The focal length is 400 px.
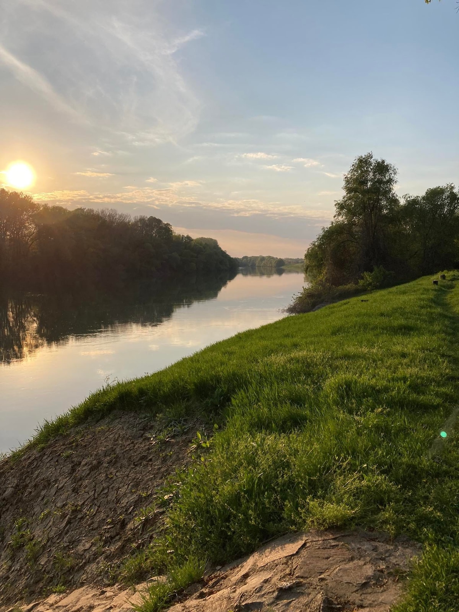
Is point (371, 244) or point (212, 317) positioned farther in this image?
point (371, 244)

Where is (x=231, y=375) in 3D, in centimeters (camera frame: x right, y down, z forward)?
(4, 123, 710)

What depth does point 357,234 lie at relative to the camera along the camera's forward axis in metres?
38.5

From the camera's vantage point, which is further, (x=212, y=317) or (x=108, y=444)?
(x=212, y=317)

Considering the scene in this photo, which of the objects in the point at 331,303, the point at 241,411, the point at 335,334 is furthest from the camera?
the point at 331,303

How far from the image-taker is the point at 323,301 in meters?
30.2

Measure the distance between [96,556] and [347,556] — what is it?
2.79m

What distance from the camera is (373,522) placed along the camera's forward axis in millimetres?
3131

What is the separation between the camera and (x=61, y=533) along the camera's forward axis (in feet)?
15.9

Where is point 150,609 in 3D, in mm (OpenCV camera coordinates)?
(-579, 2221, 2918)

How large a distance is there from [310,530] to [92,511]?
2997 mm

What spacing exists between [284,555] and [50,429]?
578 centimetres

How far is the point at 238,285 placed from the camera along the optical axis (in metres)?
67.4

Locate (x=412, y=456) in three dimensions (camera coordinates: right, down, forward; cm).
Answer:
(179, 146, 388)

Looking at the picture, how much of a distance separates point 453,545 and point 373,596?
2.57 ft

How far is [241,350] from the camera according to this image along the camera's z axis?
961 cm

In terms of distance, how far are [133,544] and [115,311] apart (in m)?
29.3

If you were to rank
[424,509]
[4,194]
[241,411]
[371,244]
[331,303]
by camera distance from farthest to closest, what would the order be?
[4,194] → [371,244] → [331,303] → [241,411] → [424,509]

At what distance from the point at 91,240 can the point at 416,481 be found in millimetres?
67755

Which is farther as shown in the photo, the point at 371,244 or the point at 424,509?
the point at 371,244

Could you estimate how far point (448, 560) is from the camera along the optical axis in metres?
2.63

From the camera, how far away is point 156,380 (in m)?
7.53

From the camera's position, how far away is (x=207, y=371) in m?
7.27
